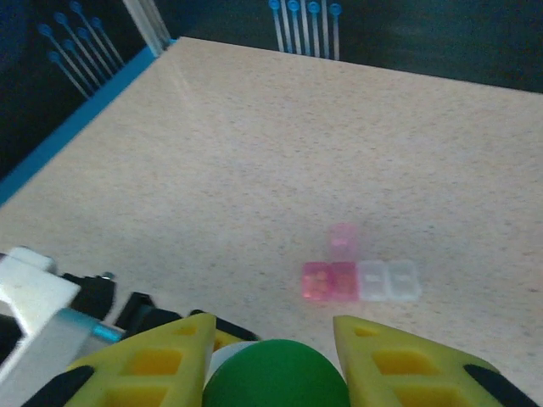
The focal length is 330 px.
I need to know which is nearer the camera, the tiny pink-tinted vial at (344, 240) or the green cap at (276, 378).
green cap
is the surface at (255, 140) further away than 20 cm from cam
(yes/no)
Yes
